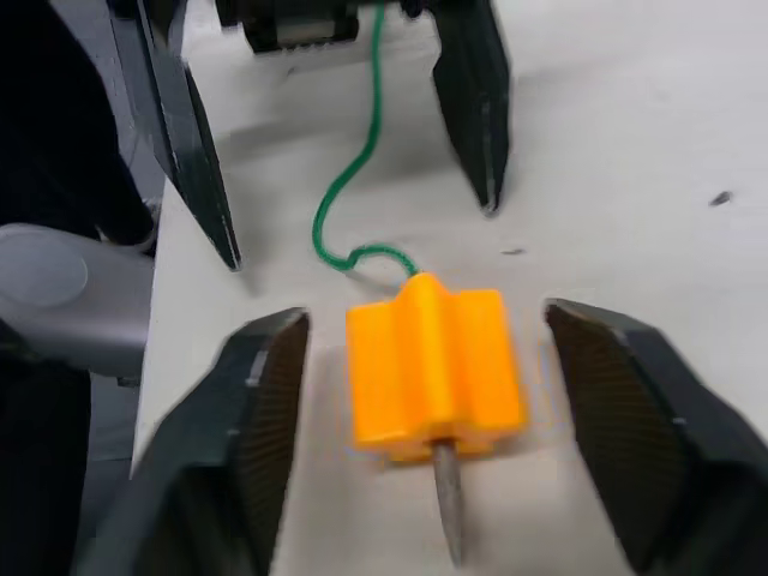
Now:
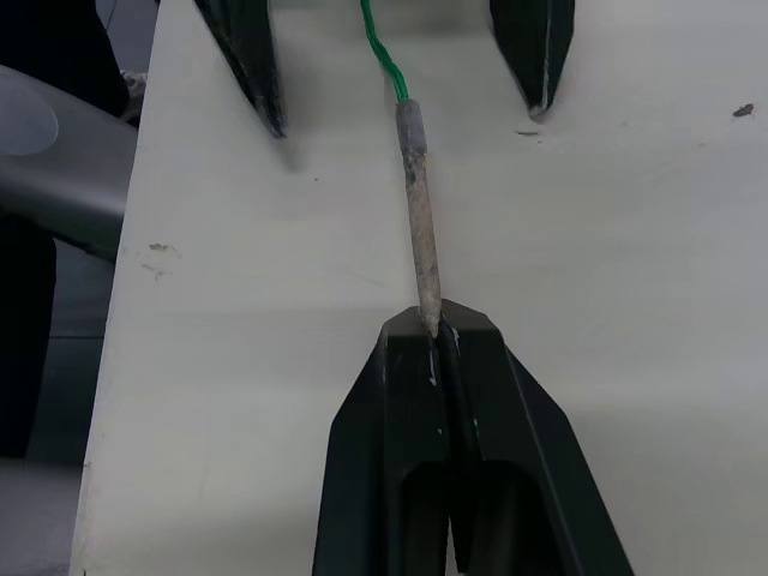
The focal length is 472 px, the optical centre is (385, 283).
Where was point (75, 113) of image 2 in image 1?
[100, 258]
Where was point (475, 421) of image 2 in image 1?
on the gripper
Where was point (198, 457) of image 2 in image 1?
out of view
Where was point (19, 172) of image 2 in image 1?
[52, 320]
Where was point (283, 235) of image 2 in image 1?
hidden
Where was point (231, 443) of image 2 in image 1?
out of view
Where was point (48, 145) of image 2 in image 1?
[77, 292]
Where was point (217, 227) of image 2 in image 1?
hidden
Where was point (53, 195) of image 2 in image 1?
[83, 336]
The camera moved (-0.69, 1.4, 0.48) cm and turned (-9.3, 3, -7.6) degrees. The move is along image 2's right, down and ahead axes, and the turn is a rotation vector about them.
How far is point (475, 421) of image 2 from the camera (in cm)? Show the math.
Match in image 1: it moves with the camera, so can't triangulate
Estimated depth ≈ 6.2 cm
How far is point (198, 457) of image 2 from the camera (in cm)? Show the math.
Match in image 1: out of view, so can't triangulate
Estimated depth ≈ 9.2 cm
